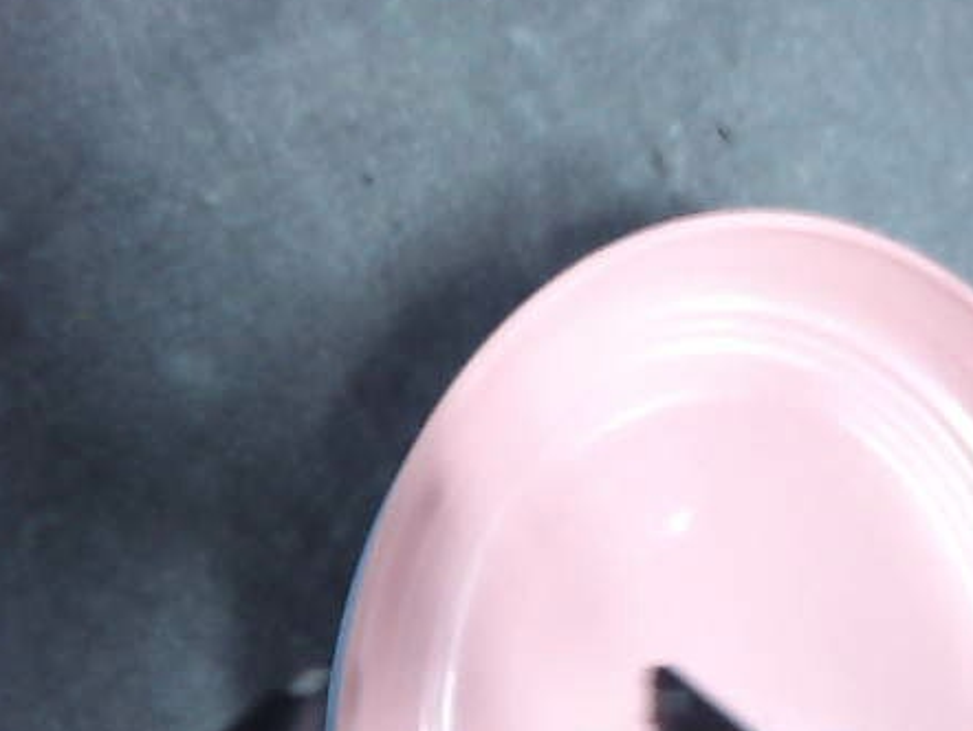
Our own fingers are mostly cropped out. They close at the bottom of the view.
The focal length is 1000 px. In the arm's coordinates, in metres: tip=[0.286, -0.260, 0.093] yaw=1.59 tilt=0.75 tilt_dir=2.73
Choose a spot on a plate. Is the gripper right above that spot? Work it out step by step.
Plate: pixel (485, 683)
Spot straight below the gripper: (388, 724)
Error right in the image ≈ 0.022 m
Error up in the image ≈ 0.009 m
Image right, in the arm's axes = (cos(yaw), sin(yaw)) = (cos(1.59), sin(1.59)) = (-0.019, 1.000)
Image up, in the arm's axes = (-sin(yaw), cos(yaw)) = (-1.000, -0.019)
Move = error right × image right + error up × image up = 0.022 × (-0.019, 1.000) + 0.009 × (-1.000, -0.019) = (-0.009, 0.022) m
New position = tip + move = (0.286, -0.260) + (-0.009, 0.022) = (0.277, -0.238) m
Length of the move = √((-0.009)² + 0.022²) = 0.024 m
Lined up (within 0.02 m)? 0.024 ≥ 0.02, so no
